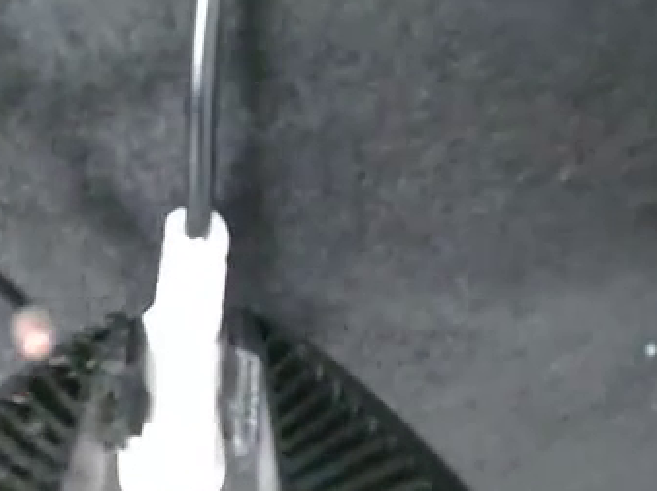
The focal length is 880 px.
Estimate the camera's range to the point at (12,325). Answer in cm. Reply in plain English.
The point at (12,325) lies at roughly 13.0 cm from the camera.

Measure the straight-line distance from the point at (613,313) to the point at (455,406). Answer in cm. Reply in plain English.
The point at (455,406) lies at a distance from the point at (613,313) of about 2.8 cm.

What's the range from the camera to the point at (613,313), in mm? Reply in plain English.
From the viewpoint of this photo, the point at (613,313) is 126 mm away.

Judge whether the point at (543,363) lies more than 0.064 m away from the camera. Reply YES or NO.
YES

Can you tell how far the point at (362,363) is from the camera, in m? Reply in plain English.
The point at (362,363) sits 0.134 m from the camera.

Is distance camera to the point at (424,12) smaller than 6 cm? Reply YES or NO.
NO

